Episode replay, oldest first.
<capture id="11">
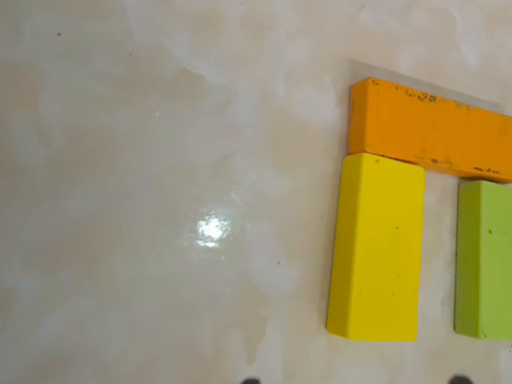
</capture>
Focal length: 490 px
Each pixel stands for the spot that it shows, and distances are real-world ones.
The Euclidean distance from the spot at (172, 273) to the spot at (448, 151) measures 11.2 cm.
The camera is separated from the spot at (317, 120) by 18.5 cm.
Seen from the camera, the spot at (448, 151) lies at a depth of 18.9 cm.
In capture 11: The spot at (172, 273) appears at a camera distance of 16.4 cm.
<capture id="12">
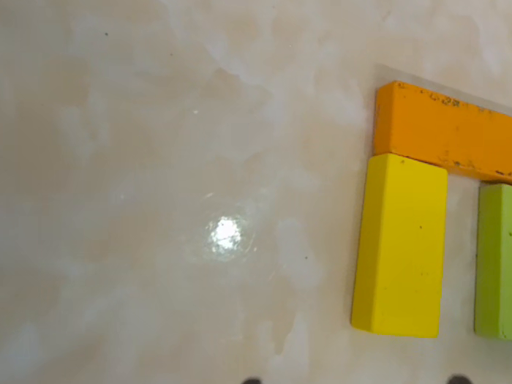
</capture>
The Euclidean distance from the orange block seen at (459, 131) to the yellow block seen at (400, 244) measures 5.4 cm.
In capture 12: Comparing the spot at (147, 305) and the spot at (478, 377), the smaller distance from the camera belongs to the spot at (147, 305).
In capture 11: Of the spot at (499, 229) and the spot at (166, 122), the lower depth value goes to the spot at (166, 122).
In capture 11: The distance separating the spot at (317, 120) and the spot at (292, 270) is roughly 5.2 cm.
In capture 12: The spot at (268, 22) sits 18.2 cm from the camera.
